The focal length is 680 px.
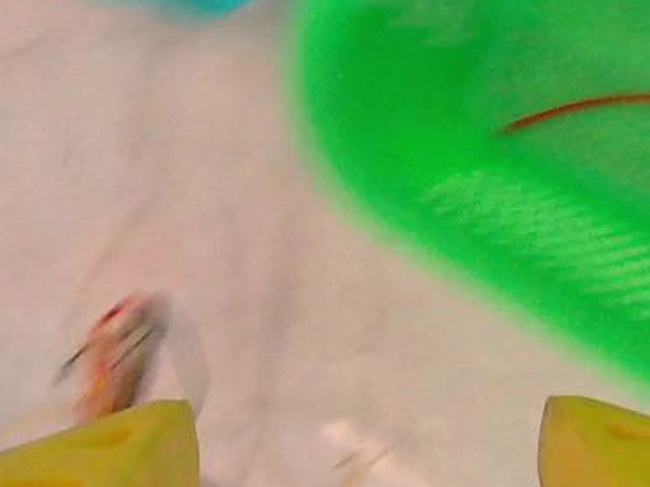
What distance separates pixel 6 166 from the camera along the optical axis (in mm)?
450

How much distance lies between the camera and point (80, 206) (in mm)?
417

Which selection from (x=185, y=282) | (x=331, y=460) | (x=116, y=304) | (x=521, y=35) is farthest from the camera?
(x=116, y=304)

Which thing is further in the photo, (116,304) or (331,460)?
(116,304)

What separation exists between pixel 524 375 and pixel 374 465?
8.5 centimetres

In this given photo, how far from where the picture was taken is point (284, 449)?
0.349 m

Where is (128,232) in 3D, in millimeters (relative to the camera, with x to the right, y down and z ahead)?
(-113, -7, 398)

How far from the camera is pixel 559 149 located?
0.897 feet

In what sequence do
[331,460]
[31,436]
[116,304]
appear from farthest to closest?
[31,436], [116,304], [331,460]

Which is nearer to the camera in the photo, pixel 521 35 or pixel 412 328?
pixel 521 35

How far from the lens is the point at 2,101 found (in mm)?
452

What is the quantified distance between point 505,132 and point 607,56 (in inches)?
2.00

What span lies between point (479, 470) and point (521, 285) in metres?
0.139

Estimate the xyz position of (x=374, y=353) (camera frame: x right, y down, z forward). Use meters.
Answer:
(0.023, 0.051, 0.323)

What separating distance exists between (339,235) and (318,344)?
5.4 cm

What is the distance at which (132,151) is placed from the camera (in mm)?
396

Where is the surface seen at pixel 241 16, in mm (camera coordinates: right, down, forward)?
(-45, -122, 357)

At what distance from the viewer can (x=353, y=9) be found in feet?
0.753

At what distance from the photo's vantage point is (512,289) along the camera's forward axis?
0.633 ft

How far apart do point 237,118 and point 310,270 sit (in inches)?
3.57

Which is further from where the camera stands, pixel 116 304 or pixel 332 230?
pixel 116 304

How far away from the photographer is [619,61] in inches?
10.28

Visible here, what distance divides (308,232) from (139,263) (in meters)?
0.113
